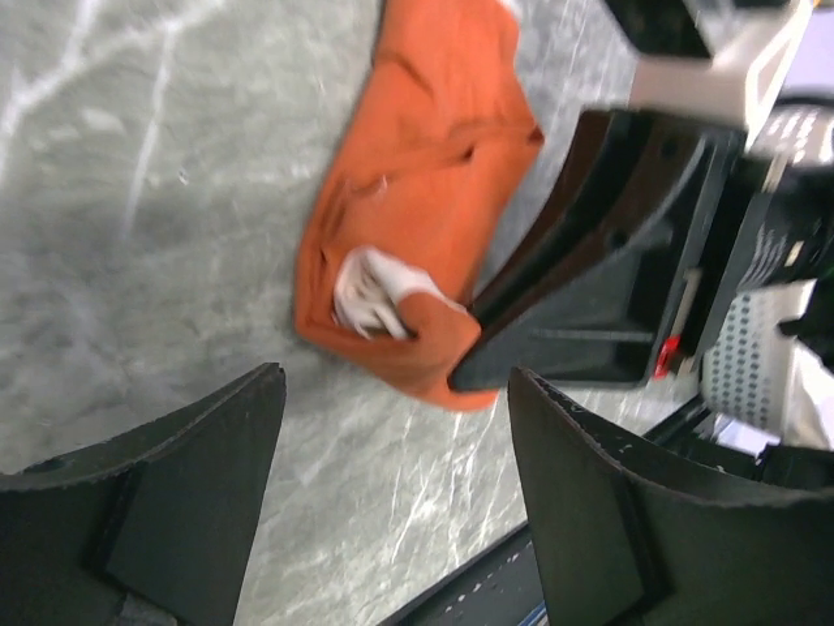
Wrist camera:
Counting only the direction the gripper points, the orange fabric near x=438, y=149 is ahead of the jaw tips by 3.9 inches.
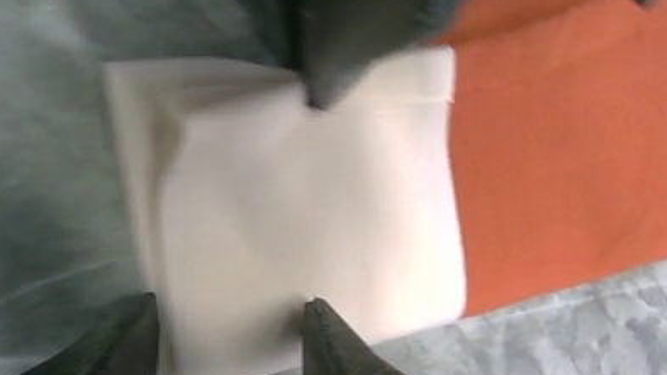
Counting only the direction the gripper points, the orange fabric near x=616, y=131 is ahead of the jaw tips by 2.1 inches.
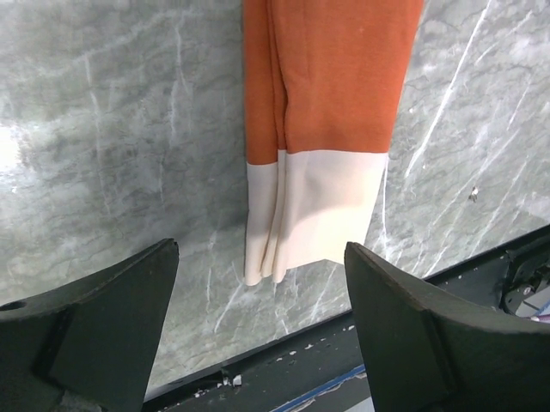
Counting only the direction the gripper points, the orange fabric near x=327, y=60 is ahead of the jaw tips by 2.3 inches.
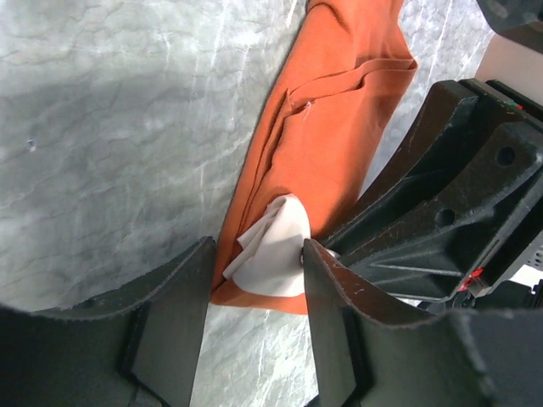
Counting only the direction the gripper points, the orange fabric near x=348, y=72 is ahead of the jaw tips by 3.6 inches.
